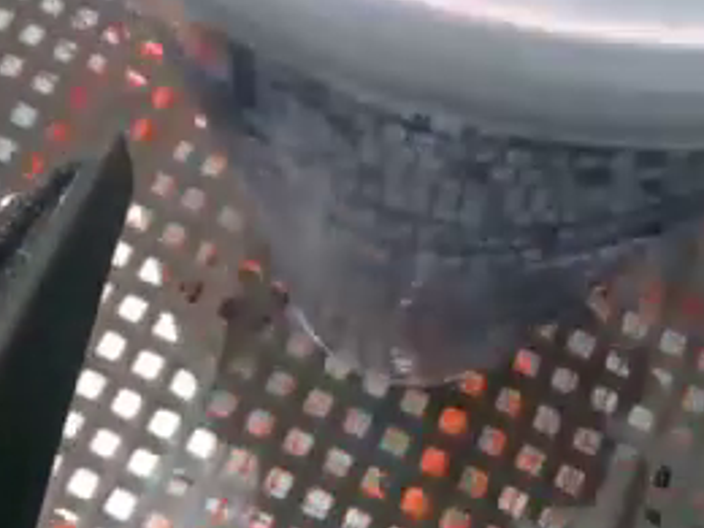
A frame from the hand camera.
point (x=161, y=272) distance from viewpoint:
9.3 inches
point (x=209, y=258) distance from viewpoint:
9.3 inches
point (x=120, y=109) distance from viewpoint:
9.5 inches
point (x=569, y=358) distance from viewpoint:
9.1 inches
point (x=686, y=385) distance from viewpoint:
9.0 inches
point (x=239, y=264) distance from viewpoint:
9.4 inches
